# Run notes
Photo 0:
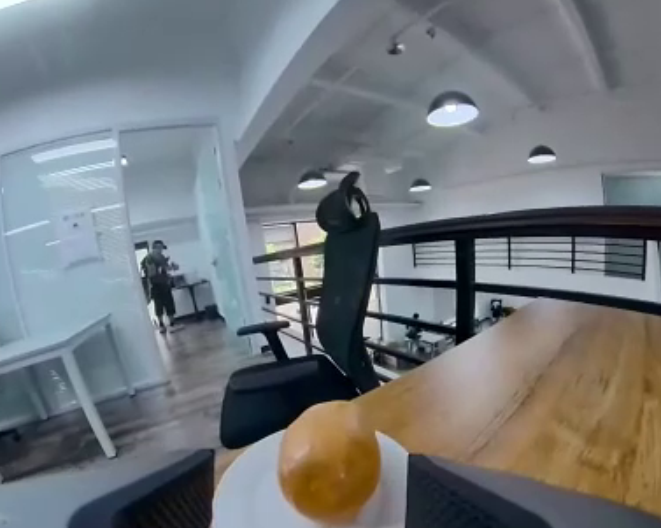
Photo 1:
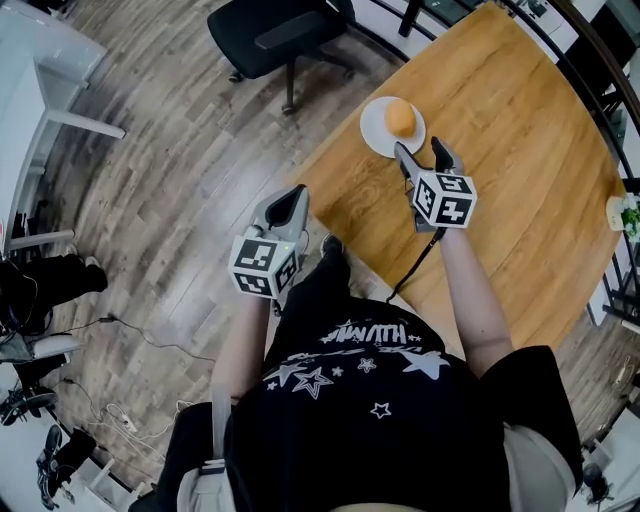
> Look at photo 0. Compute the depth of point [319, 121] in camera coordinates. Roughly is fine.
Close to 4.7 m.
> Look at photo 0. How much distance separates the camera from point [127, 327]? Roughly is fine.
I'd say 1.8 m.
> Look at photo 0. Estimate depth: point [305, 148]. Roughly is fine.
Maybe 5.4 m.
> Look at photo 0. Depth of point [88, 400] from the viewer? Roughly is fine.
0.9 m.
